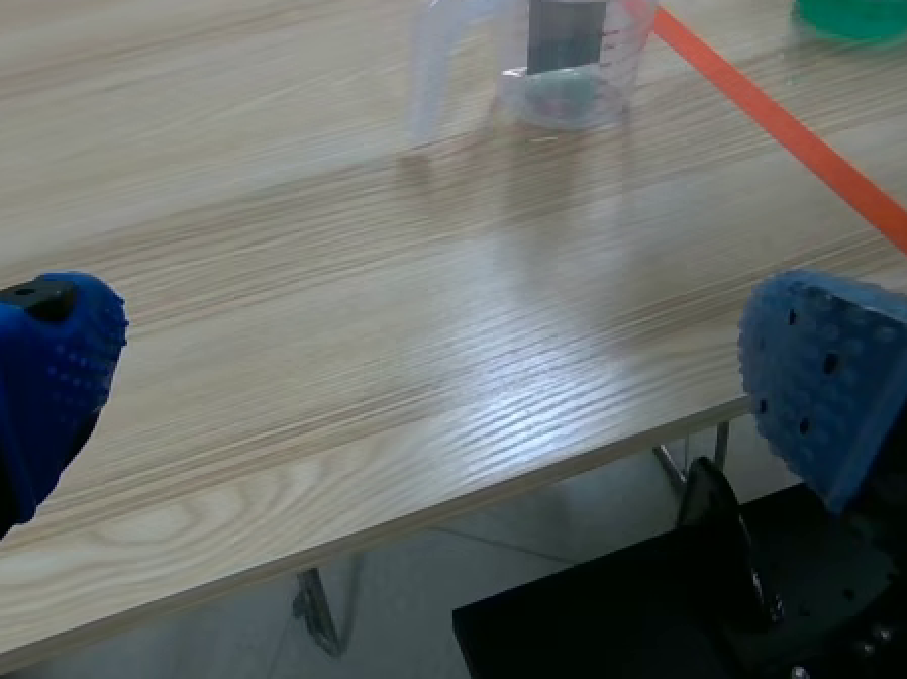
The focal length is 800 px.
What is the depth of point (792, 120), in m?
0.422
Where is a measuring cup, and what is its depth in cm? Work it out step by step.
Pixel: (568, 73)
Edge pixels: (415, 33), (647, 33)
Size in pixels = 647 − 415 = 232 px
Real size ≈ 11.5 cm
Distance = focal length × real size / size in pixels = 800 × 11.5 / 232 = 39.7 cm
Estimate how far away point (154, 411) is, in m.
0.333
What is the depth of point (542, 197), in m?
0.399
